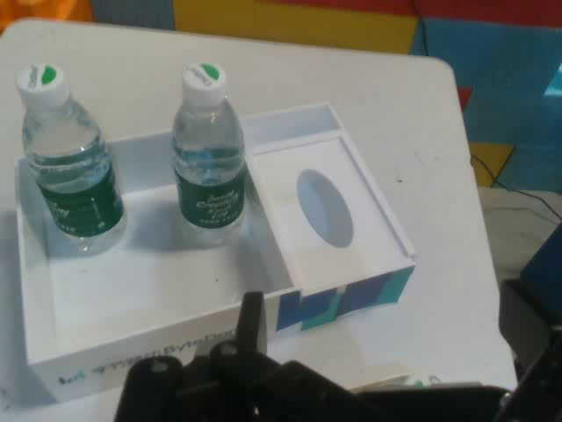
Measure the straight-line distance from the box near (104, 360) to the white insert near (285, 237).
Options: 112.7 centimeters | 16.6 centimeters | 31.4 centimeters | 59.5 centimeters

16.6 centimeters

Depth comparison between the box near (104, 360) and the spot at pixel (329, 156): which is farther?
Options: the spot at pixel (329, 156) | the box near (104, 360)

the spot at pixel (329, 156)

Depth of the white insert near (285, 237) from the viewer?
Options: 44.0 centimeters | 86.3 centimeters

44.0 centimeters

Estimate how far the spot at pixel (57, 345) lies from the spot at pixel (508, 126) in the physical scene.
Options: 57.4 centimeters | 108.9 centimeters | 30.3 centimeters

108.9 centimeters

